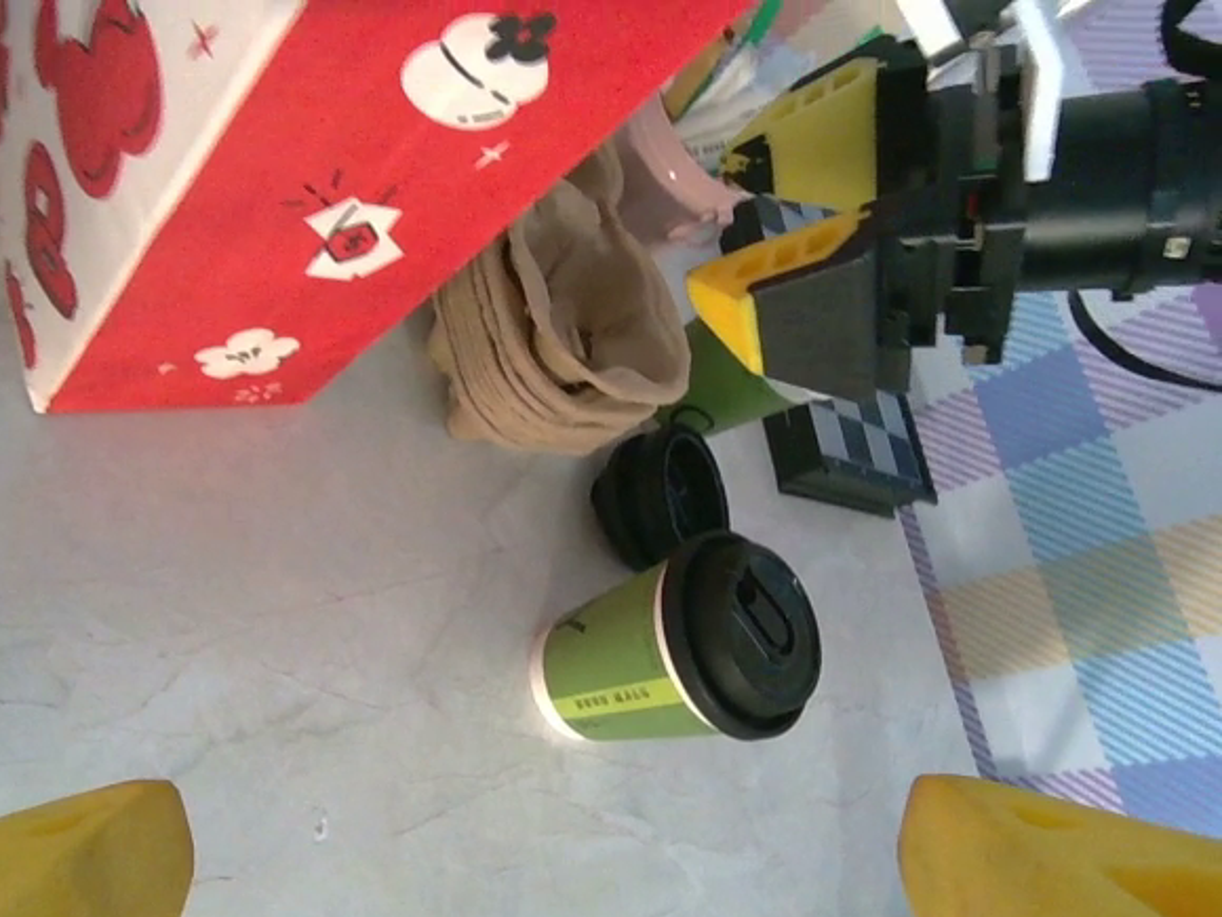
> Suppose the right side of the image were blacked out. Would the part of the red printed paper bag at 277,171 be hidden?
No.
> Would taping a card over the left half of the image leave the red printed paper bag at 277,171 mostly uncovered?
No.
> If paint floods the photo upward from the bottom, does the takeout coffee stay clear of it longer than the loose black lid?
No.
